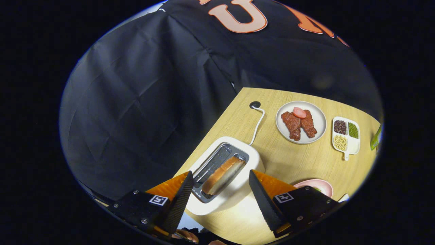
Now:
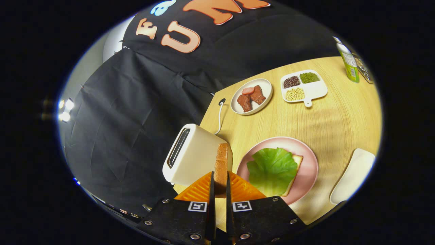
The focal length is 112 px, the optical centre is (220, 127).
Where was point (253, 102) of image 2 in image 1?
[302, 130]
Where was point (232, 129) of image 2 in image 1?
[269, 151]
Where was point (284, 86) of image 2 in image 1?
[335, 129]
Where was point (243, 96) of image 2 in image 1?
[294, 117]
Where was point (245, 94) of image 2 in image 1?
[297, 116]
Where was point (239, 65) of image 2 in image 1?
[286, 71]
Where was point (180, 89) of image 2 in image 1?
[200, 67]
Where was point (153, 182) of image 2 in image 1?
[132, 166]
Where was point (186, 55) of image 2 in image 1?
[228, 34]
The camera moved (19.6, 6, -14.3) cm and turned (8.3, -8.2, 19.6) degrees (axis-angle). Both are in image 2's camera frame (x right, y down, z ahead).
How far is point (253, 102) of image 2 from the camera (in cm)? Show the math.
In image 1: (302, 130)
Lens distortion: too large to triangulate
Depth by eye ≈ 42.9 cm
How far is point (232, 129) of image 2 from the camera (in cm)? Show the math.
In image 1: (269, 151)
Lens distortion: too large to triangulate
Depth by eye ≈ 44.6 cm
